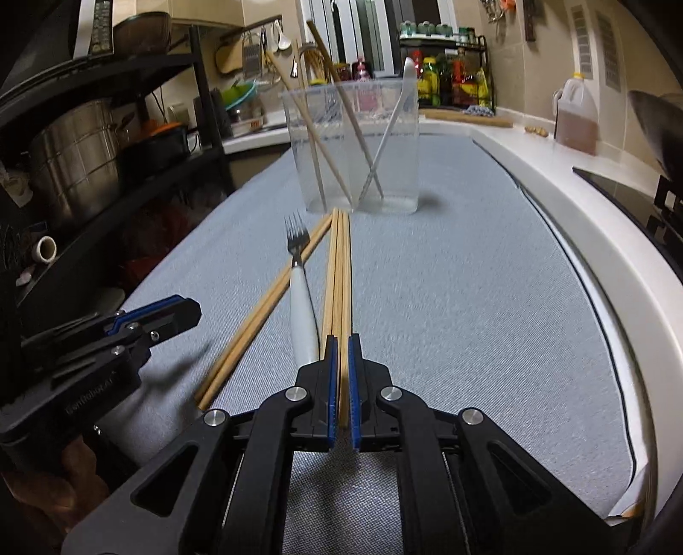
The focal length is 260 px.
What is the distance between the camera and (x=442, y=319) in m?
0.167

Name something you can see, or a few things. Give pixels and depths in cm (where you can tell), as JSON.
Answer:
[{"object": "clear plastic container", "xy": [352, 150]}, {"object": "fork", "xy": [299, 290], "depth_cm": 20.2}]

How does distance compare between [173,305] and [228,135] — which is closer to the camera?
[173,305]

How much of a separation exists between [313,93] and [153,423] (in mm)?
321

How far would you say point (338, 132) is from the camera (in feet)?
0.820

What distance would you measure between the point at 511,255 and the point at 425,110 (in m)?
0.838

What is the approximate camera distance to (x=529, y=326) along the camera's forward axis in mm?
147

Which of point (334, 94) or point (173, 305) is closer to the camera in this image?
point (173, 305)

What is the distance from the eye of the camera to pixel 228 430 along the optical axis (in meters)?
0.063

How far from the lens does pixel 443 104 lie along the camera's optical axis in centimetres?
87.7

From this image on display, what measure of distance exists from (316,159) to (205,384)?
25.3 cm

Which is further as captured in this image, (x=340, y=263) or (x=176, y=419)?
(x=340, y=263)

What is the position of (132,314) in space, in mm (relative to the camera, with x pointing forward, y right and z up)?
(117, -123, -21)

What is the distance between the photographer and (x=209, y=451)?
0.052 meters

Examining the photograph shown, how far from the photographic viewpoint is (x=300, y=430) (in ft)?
0.223

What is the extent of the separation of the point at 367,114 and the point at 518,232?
0.663ft

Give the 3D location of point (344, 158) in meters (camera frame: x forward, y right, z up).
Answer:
(0.271, 0.004, 0.134)

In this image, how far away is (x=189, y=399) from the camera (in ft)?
0.450
